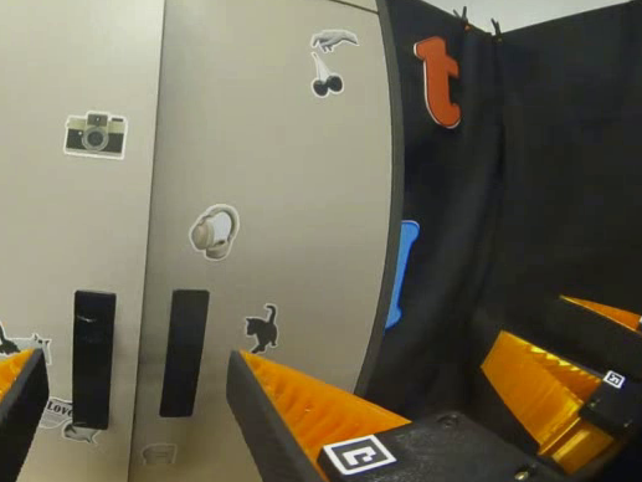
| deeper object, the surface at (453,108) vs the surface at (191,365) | The surface at (453,108). |
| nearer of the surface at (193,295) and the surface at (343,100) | The surface at (193,295). |
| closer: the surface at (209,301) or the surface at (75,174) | The surface at (75,174). |
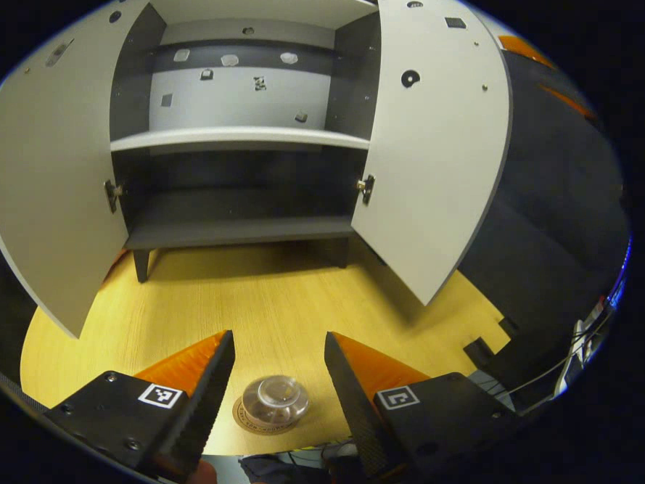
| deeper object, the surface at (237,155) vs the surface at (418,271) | The surface at (237,155). |
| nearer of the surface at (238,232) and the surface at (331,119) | The surface at (238,232). |
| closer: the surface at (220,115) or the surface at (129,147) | The surface at (129,147). |
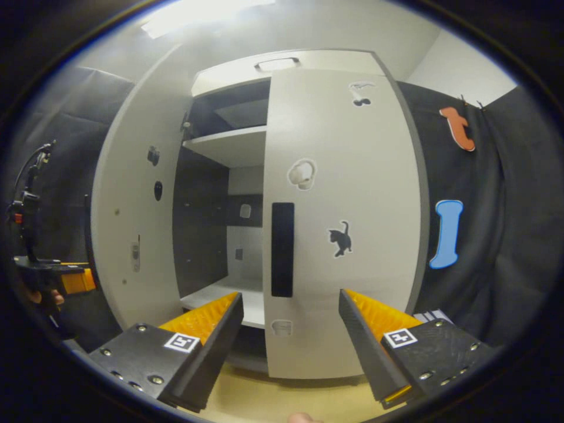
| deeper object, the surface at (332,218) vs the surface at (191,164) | The surface at (191,164). |
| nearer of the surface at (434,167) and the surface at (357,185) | The surface at (357,185). |
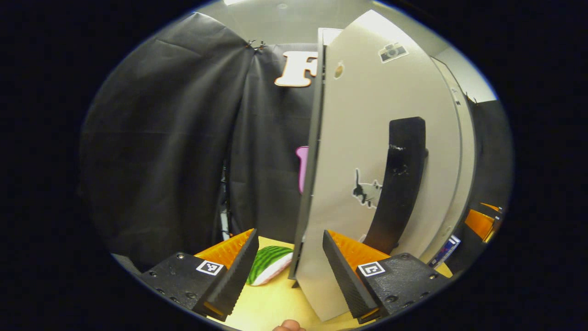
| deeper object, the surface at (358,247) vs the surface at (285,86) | The surface at (285,86). |
